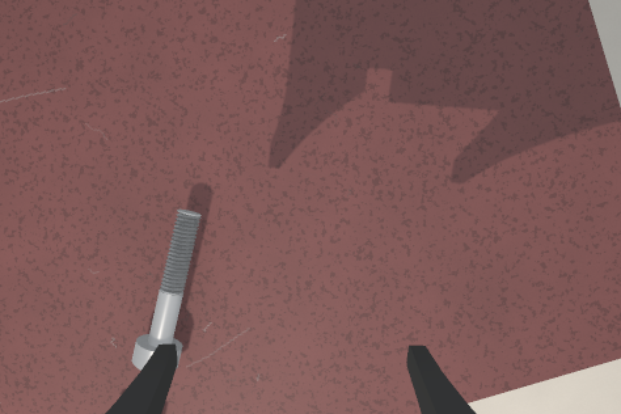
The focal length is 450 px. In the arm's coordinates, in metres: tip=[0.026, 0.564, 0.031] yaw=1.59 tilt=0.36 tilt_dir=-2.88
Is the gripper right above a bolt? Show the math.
Bolt: at (169, 290)
Going straight down, the gripper lands at: (306, 298)
Offset right in the picture ~ -0.065 m
Offset up in the picture ~ 0.006 m
Picture right, in the arm's axes = (cos(yaw), sin(yaw)) = (cos(1.59), sin(1.59)) = (-0.019, 1.000)
Picture up, in the arm's axes = (-sin(yaw), cos(yaw)) = (-1.000, -0.019)
Move = offset right * picture right + offset up * picture up = -0.065 * (-0.019, 1.000) + 0.006 * (-1.000, -0.019) = (-0.005, -0.065) m
New position = tip + move = (0.026, 0.564) + (-0.005, -0.065) = (0.021, 0.499) m
Length of the move = sqrt((-0.005)**2 + (-0.065)**2) = 0.065 m
Lined up (within 0.02 m)? 0.065 >= 0.02, so no
